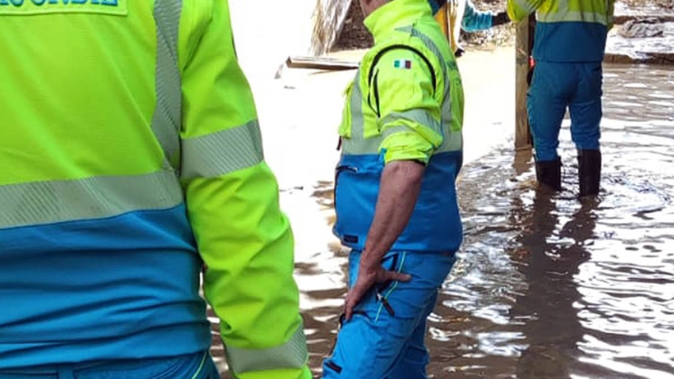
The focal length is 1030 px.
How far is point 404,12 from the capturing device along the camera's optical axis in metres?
3.25

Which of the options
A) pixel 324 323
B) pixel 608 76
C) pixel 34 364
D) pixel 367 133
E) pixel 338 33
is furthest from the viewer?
pixel 338 33

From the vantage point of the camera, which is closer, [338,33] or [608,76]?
[608,76]

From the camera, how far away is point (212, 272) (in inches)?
71.0

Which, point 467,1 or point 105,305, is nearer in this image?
point 105,305

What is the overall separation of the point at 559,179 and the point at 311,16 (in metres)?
6.06

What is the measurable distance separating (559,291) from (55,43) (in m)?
4.10

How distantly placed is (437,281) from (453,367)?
1.34m

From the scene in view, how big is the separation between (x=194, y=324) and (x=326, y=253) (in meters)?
4.16

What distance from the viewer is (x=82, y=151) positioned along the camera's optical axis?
1656 mm

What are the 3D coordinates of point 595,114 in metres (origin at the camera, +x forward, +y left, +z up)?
(6.88, -1.75, 0.51)

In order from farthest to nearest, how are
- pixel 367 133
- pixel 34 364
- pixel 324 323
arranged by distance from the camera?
pixel 324 323
pixel 367 133
pixel 34 364

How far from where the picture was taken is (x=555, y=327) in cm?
485

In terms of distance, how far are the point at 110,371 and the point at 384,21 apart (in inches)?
72.8

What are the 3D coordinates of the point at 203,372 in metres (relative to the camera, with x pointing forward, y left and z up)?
(1.86, 0.24, -0.33)

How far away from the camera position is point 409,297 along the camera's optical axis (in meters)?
3.13

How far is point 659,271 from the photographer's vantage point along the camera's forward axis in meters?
5.51

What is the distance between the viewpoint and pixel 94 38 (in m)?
1.63

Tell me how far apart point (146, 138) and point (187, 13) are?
8.6 inches

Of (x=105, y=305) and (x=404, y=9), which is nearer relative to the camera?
(x=105, y=305)

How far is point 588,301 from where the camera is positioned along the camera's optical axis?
5.16 metres

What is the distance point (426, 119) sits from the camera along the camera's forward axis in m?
3.05

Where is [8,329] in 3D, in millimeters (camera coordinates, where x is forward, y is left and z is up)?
(1636, 511, -218)
